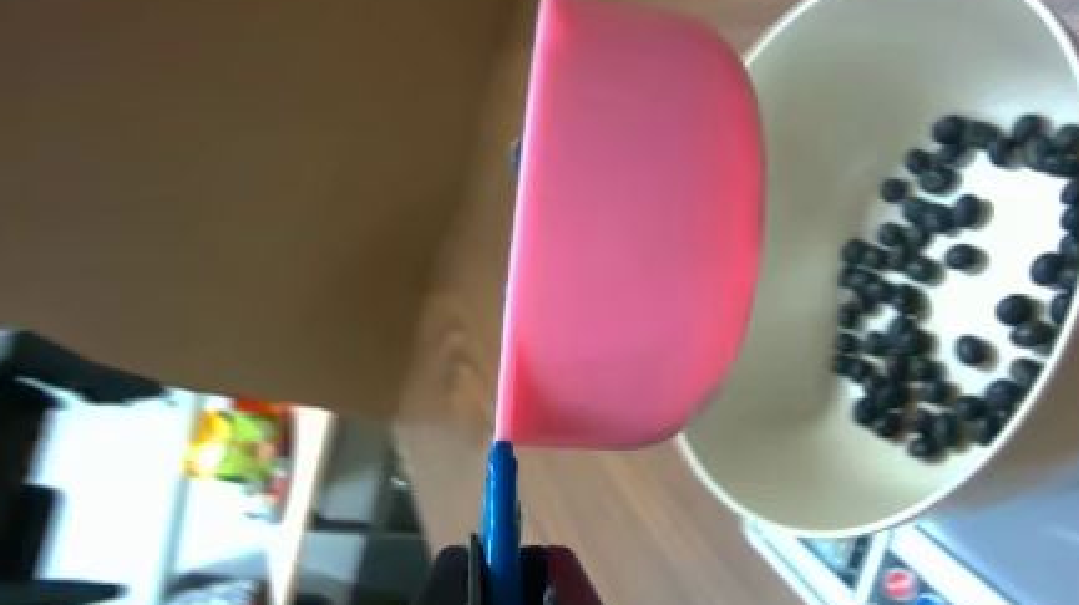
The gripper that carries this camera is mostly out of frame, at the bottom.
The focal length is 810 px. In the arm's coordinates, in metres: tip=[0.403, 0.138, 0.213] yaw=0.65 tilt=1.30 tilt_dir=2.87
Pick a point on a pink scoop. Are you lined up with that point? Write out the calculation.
Pink scoop: pixel (636, 220)
Spot straight below the gripper: right of the image
Offset right in the image ≈ 0.019 m (measured parallel to the ground, though from here the point appears left of the landing spot)
Offset up in the image ≈ 0.041 m
Image right, in the arm's axes = (cos(yaw), sin(yaw)) = (cos(0.65), sin(0.65)) = (0.796, 0.605)
Image up, in the arm's axes = (-sin(yaw), cos(yaw)) = (-0.605, 0.796)
Move = offset right × image right + offset up × image up = 0.019 × (0.796, 0.605) + 0.041 × (-0.605, 0.796) = (-0.010, 0.044) m
Target = tip + move = (0.403, 0.138) + (-0.010, 0.044) = (0.393, 0.182) m
Length of the move = √((-0.010)² + 0.044²) = 0.045 m
Lined up (within 0.02 m)? 0.045 ≥ 0.02, so no
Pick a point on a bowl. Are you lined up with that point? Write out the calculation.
Bowl: pixel (920, 41)
Spot straight below the gripper: right of the image
Offset right in the image ≈ -0.034 m
Offset up in the image ≈ 0.174 m
Image right, in the arm's axes = (cos(yaw), sin(yaw)) = (cos(0.65), sin(0.65)) = (0.796, 0.605)
Image up, in the arm's axes = (-sin(yaw), cos(yaw)) = (-0.605, 0.796)
Move = offset right × image right + offset up × image up = -0.034 × (0.796, 0.605) + 0.174 × (-0.605, 0.796) = (-0.132, 0.118) m
Target = tip + move = (0.403, 0.138) + (-0.132, 0.118) = (0.271, 0.256) m
Length of the move = √((-0.132)² + 0.118²) = 0.177 m
Lined up (within 0.02 m)? 0.177 ≥ 0.02, so no
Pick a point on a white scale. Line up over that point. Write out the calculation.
White scale: pixel (980, 603)
Spot straight below the gripper: right of the image
Offset right in the image ≈ -0.094 m
Offset up in the image ≈ 0.011 m
Image right, in the arm's axes = (cos(yaw), sin(yaw)) = (cos(0.65), sin(0.65)) = (0.796, 0.605)
Image up, in the arm's axes = (-sin(yaw), cos(yaw)) = (-0.605, 0.796)
Move = offset right × image right + offset up × image up = -0.094 × (0.796, 0.605) + 0.011 × (-0.605, 0.796) = (-0.081, -0.048) m
Target = tip + move = (0.403, 0.138) + (-0.081, -0.048) = (0.322, 0.090) m
Length of the move = √((-0.081)² + (-0.048)²) = 0.094 m
Already lined up (within 0.02 m)? 0.094 ≥ 0.02, so no
